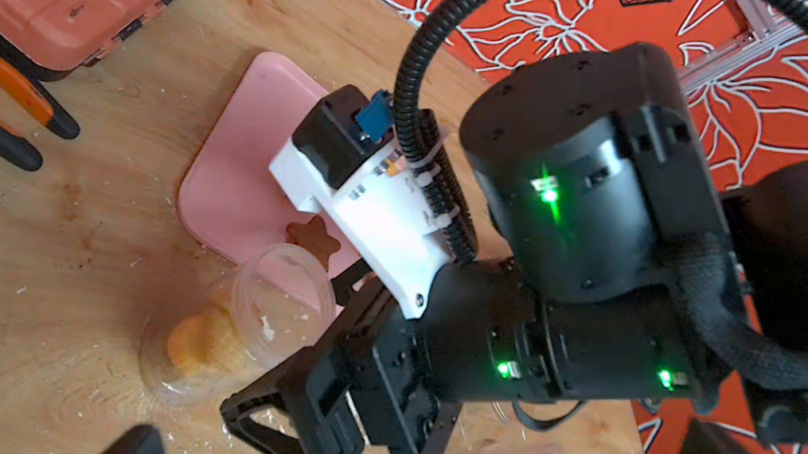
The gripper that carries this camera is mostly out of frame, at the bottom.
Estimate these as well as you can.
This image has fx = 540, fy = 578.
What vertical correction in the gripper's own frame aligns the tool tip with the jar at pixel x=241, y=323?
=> down by 12.1cm
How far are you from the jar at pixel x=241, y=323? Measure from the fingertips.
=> 21.9cm
